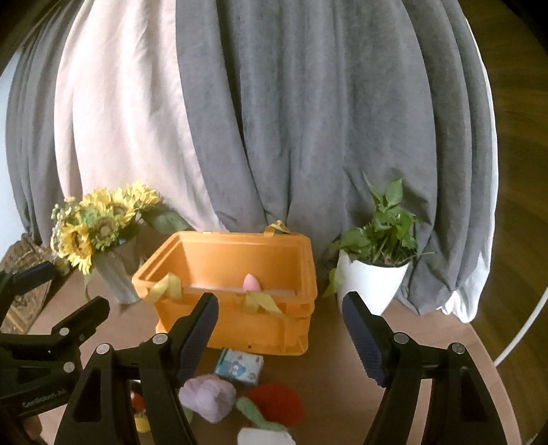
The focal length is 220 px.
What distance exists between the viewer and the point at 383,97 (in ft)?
1.043

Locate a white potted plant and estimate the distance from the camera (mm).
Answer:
(375, 272), 312 mm

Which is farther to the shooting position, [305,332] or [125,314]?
[125,314]

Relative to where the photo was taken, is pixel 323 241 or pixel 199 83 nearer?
pixel 199 83

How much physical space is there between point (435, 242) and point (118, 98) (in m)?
0.796

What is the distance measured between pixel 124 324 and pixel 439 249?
0.695m

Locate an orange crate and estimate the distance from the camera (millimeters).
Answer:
(241, 322), 300 millimeters

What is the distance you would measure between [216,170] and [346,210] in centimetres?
31.0

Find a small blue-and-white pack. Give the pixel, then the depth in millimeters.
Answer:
[240,371], 266 millimeters

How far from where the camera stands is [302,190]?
0.409 m

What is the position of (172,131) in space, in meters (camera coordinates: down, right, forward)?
(-0.216, -0.237, 0.433)

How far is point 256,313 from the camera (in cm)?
26.5

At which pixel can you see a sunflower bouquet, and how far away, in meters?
(98, 223), 0.291 meters

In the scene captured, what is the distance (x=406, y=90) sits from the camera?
278 millimetres

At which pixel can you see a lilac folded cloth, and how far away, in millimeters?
(208, 399), 190 millimeters

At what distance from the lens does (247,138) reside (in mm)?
406

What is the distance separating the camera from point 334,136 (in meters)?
0.357

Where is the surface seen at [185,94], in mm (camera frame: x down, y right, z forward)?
(-308, -211, 417)

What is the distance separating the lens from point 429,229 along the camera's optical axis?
0.375 m

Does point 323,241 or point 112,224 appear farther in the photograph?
point 323,241

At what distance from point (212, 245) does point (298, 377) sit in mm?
306

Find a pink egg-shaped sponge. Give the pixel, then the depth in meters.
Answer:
[252,283], 0.436 meters

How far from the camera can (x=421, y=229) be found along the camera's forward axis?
390 mm
